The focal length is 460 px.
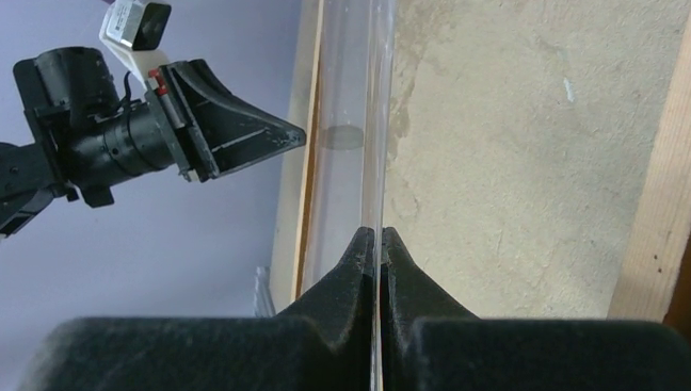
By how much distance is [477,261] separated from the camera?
0.205 m

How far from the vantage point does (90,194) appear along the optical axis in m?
0.429

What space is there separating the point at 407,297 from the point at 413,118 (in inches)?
7.54

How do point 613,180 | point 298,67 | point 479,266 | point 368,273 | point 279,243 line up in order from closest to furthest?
point 368,273 < point 613,180 < point 479,266 < point 298,67 < point 279,243

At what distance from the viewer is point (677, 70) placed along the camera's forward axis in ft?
0.331

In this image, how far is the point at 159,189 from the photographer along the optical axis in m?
0.616

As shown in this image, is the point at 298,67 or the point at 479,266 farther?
the point at 298,67

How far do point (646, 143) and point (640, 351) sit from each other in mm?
122

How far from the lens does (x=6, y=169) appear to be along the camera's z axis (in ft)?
1.253

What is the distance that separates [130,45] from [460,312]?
0.375 m

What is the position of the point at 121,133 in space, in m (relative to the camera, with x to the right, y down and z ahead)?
(-0.185, -0.051, 0.396)

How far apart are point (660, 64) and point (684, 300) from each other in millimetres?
67

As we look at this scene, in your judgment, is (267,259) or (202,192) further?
(267,259)

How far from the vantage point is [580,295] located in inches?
5.94

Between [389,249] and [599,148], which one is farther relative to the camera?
[599,148]

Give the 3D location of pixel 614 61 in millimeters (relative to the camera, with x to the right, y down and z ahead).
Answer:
(85, -43, 139)

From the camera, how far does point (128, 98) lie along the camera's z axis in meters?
0.430

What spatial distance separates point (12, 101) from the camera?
20.57 inches

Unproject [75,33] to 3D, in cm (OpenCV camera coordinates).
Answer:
(-28.9, -17.4, 51.3)

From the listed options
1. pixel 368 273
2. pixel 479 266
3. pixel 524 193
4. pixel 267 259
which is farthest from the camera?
pixel 267 259

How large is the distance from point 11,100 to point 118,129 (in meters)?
0.218

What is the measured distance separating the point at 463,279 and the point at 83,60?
0.371m

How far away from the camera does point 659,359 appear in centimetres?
3.1
